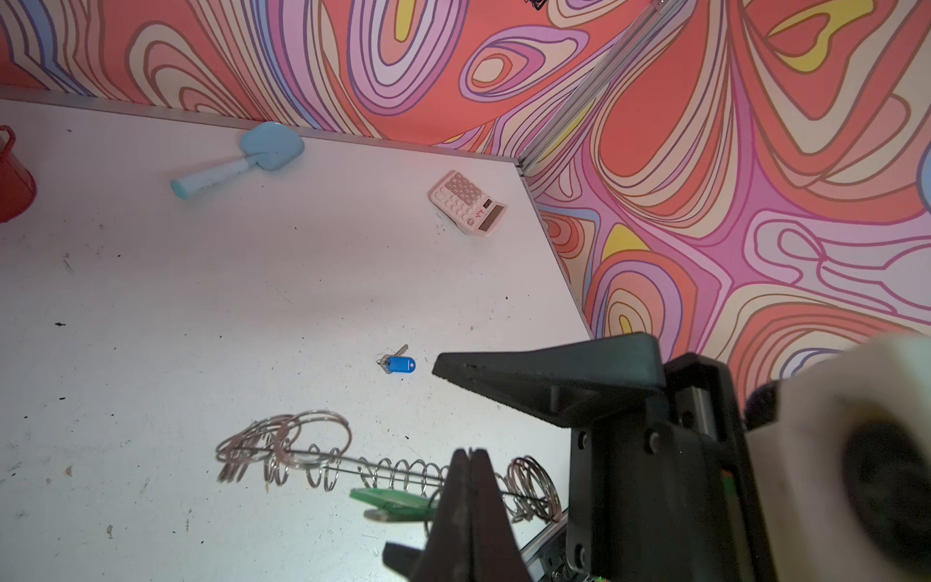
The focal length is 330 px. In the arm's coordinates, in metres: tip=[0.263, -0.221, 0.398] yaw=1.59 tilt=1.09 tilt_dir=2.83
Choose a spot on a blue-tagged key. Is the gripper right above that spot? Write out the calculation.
Blue-tagged key: at (400, 364)
Going straight down, the gripper lands at: (288, 489)
Error right in the picture ~ 0.117 m
Error up in the picture ~ 0.153 m
Picture right, in the arm's axes = (cos(yaw), sin(yaw)) = (cos(1.59), sin(1.59)) = (-0.019, 1.000)
Picture up, in the arm's axes = (-sin(yaw), cos(yaw)) = (-1.000, -0.019)
Move = error right * picture right + error up * picture up = 0.117 * (-0.019, 1.000) + 0.153 * (-1.000, -0.019) = (-0.155, 0.114) m
Target = tip + move = (0.263, -0.221) + (-0.155, 0.114) = (0.108, -0.107) m
Length of the move = sqrt((-0.155)**2 + 0.114**2) = 0.192 m
Lined up (within 0.02 m)? 0.192 >= 0.02, so no
